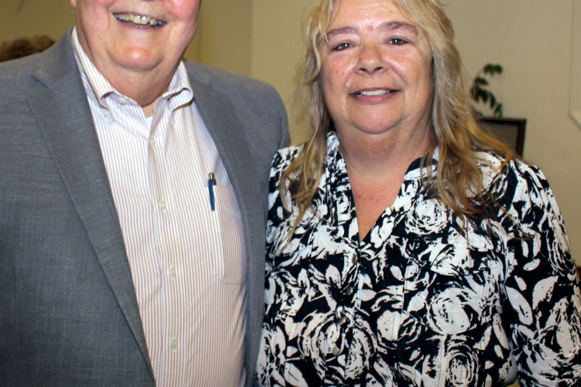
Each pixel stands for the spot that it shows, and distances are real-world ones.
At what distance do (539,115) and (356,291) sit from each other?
287 centimetres

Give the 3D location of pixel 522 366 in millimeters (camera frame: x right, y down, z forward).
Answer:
(441, 331, 1420)

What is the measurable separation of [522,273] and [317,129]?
556 millimetres

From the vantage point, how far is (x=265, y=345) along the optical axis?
1.50 m

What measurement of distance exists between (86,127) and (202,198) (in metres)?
0.29

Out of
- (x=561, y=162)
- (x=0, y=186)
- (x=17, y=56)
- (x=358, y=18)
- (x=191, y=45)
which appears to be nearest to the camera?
(x=0, y=186)

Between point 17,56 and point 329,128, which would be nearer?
point 329,128

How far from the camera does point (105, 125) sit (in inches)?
56.1

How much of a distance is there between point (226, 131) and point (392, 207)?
0.41 meters

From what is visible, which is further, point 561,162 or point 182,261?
point 561,162

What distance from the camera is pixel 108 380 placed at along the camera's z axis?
1248mm

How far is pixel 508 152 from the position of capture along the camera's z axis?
148 centimetres

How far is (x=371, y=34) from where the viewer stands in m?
1.50

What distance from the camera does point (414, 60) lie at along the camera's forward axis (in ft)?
4.88

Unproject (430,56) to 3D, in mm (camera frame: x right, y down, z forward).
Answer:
(284, -278, 1511)

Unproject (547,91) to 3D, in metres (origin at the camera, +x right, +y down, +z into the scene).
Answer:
(1.35, -0.54, 3.93)

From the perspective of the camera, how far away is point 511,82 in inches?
160

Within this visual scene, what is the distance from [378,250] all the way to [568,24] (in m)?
2.87

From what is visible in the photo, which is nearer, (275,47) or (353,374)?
(353,374)

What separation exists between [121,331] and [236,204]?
42cm

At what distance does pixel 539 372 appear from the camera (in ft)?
4.56

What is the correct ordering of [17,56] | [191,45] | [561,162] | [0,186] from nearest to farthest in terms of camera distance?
[0,186]
[17,56]
[561,162]
[191,45]

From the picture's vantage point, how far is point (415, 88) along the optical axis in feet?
4.84
